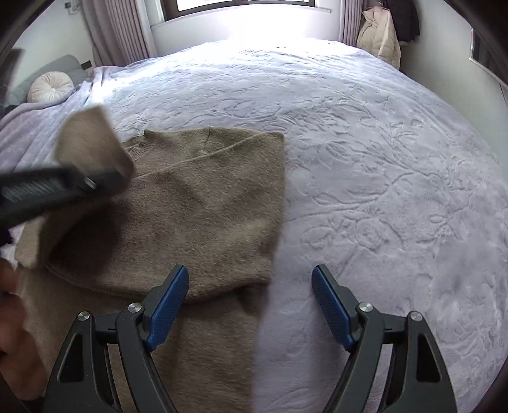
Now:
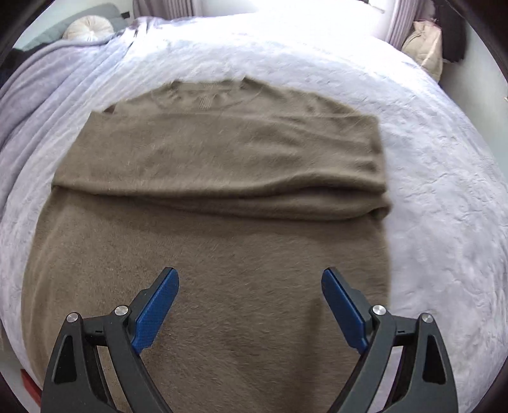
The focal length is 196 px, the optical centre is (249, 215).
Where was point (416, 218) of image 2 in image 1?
hidden
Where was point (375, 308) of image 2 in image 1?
on the gripper
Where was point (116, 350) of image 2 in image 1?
on the gripper
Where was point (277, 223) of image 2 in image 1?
hidden
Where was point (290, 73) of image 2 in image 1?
[196, 108]
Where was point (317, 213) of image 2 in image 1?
hidden
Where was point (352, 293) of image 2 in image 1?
on the gripper
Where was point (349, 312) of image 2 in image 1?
on the gripper
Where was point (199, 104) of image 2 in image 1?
hidden
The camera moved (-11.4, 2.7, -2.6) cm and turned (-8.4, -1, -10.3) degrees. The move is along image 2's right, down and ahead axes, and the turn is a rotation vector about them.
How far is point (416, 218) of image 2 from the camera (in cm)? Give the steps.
In image 1: hidden, so can't triangulate
Depth: about 13.7 cm
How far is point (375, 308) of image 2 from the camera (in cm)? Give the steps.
In image 1: it moves with the camera, so can't triangulate
Depth: about 6.6 cm
